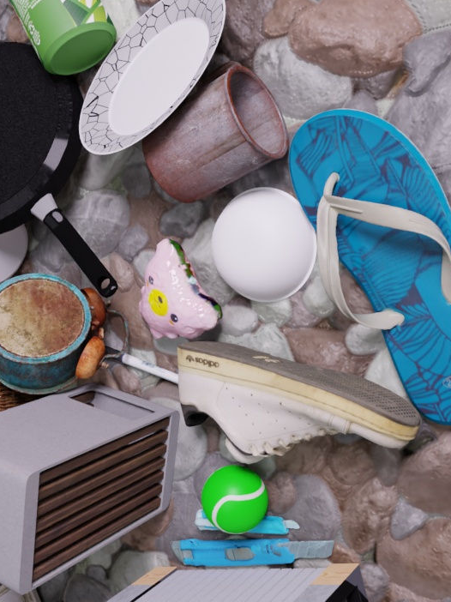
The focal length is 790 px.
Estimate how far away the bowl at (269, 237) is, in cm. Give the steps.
Edges: (263, 186), (263, 302)
Physical size across the view ≈ 10.8 cm
Size in the image = 302 - 186 = 116 px
Depth = focal length · physical size / size in the image = 790 · 10.8 / 116 = 73.6 cm
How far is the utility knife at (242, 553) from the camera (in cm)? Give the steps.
Edges: (174, 553), (332, 552)
Physical size across the view ≈ 16.0 cm
Size in the image = √((332 - 174)² + (553 - 552)²) = 158 px
Depth = focal length · physical size / size in the image = 790 · 16.0 / 158 = 80.0 cm
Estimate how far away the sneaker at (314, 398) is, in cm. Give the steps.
Edges: (177, 375), (415, 437)
Physical size across the view ≈ 22.3 cm
Size in the image = √((415 - 177)² + (437 - 375)²) = 246 px
Depth = focal length · physical size / size in the image = 790 · 22.3 / 246 = 71.6 cm
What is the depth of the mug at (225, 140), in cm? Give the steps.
Edges: (146, 165), (274, 98)
Physical size across the view ≈ 13.3 cm
Size in the image = √((274 - 146)² + (165 - 98)²) = 144 px
Depth = focal length · physical size / size in the image = 790 · 13.3 / 144 = 73.0 cm
